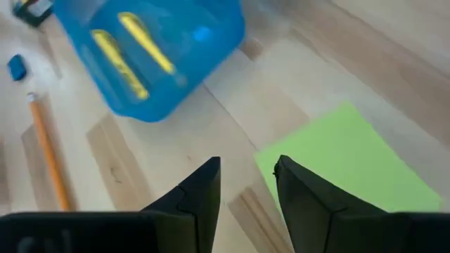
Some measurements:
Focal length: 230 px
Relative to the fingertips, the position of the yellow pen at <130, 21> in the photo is higher.
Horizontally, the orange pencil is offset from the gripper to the left.
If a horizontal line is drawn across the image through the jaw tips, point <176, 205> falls below it.
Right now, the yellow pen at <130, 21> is 0.215 m from the gripper tips.
